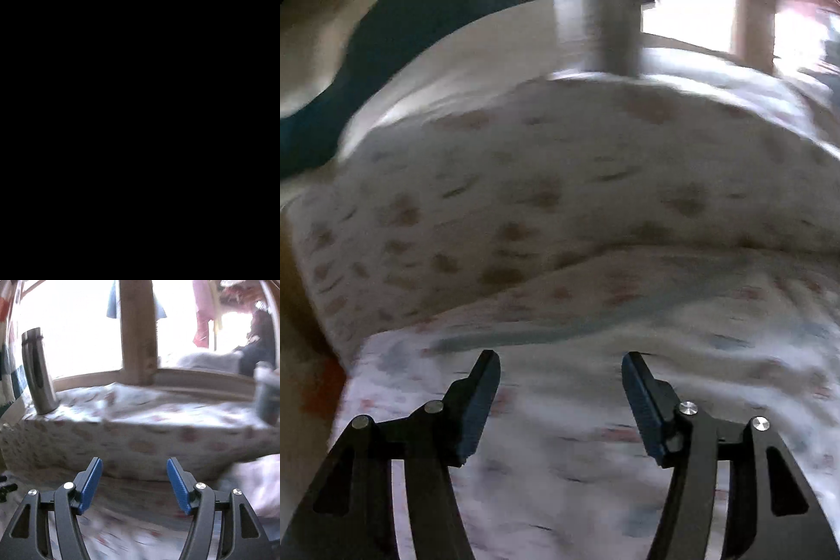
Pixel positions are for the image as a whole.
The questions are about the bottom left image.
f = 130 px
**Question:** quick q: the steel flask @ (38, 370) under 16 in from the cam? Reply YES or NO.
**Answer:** YES

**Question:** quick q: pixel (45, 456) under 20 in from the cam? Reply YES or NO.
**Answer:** YES

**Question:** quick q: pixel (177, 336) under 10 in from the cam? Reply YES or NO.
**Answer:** NO

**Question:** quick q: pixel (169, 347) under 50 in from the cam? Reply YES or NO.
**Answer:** YES

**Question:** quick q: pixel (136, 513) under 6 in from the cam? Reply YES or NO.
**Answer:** NO

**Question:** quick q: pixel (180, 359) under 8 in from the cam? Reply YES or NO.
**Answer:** NO

